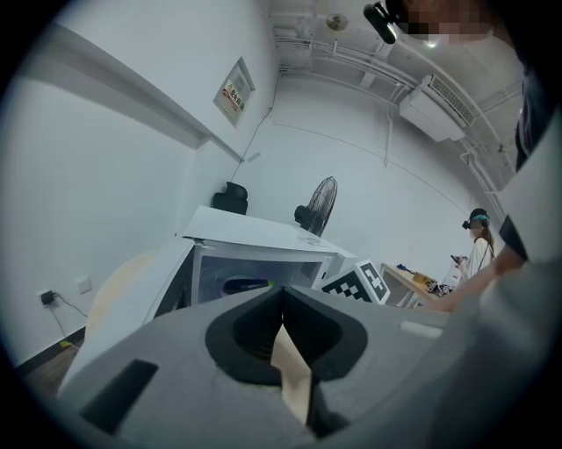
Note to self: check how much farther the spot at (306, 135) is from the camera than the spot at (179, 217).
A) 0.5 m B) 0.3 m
A)
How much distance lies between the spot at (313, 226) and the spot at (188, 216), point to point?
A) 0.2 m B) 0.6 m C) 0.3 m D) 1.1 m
D)
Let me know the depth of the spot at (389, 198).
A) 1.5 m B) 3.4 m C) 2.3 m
A)
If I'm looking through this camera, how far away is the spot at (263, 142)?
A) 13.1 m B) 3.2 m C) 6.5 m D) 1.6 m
D)
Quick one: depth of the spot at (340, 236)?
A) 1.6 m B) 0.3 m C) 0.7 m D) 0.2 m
A)
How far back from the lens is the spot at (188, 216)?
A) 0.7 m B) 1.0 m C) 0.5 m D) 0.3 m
B)
